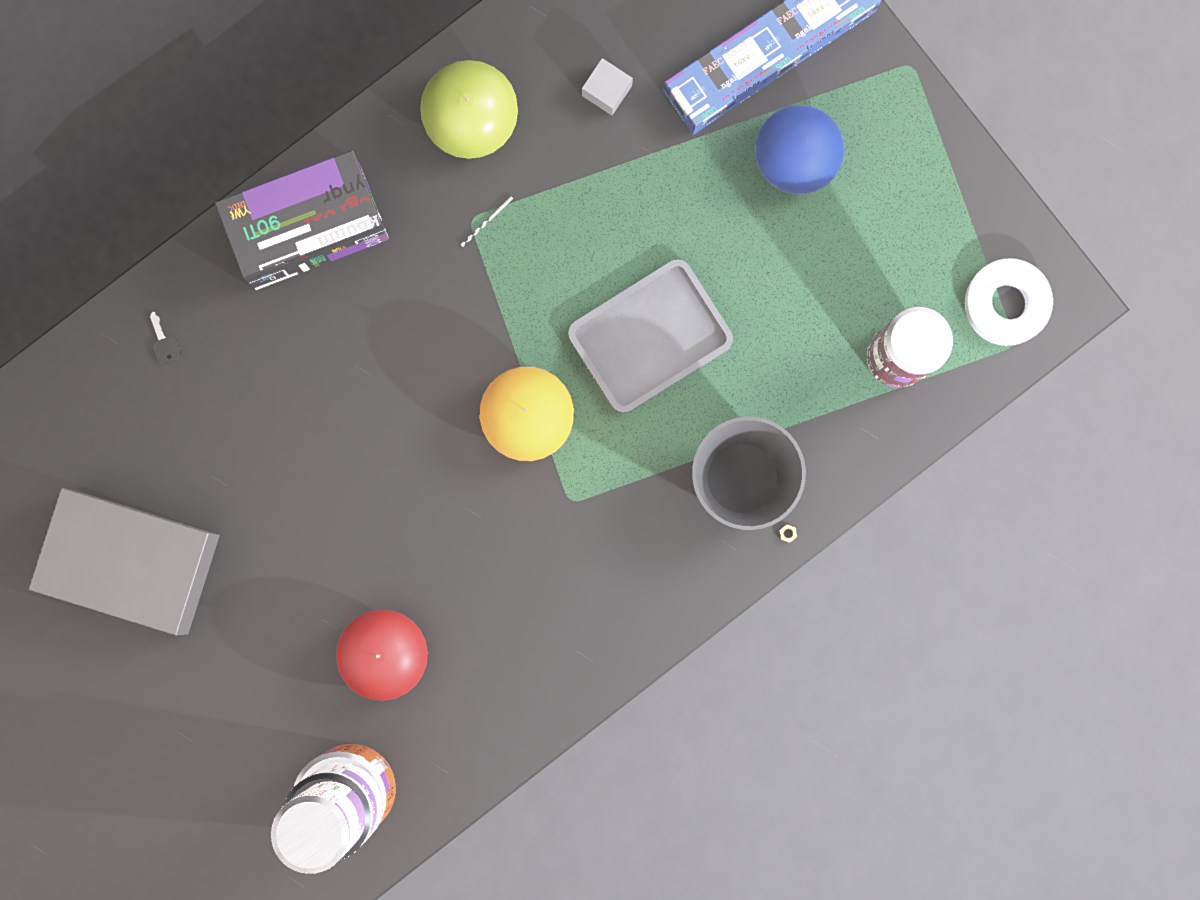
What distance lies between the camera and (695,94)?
6.574 feet

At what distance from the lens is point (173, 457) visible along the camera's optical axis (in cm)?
202.1

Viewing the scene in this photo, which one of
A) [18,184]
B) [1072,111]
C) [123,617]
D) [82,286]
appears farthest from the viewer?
[1072,111]

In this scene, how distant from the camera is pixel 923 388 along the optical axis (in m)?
2.030

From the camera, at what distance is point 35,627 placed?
2.012m

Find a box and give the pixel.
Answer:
[124,562]

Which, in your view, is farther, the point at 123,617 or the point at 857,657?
the point at 857,657

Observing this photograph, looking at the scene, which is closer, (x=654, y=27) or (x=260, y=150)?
(x=654, y=27)

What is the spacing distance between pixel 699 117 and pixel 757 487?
1.024 ft

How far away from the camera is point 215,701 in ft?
6.592

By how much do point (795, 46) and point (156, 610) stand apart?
0.702 meters

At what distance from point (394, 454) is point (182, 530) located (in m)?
0.190

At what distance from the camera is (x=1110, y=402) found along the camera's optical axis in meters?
2.696

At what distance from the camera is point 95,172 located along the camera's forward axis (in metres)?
2.208

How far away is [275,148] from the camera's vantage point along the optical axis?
101.63 inches

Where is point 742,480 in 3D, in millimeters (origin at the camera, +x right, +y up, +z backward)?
(119, -26, -2020)

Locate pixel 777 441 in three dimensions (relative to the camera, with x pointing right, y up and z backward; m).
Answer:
(0.145, 0.007, -1.971)

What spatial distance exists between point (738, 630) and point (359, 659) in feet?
2.656
